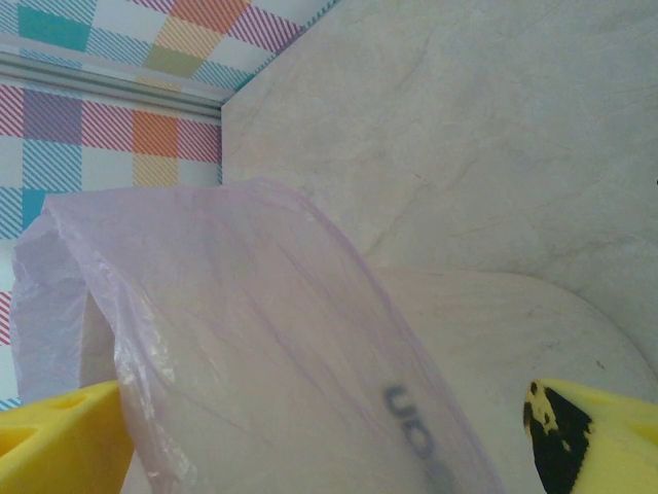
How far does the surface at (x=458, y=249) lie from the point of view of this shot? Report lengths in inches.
14.9 inches
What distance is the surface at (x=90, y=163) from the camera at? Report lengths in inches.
29.4 inches
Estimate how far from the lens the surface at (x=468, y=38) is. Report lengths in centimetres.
36.9 centimetres
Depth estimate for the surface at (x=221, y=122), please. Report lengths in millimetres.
841 millimetres
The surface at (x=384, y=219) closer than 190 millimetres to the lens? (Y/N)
N
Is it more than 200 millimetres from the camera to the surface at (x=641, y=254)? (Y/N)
Y
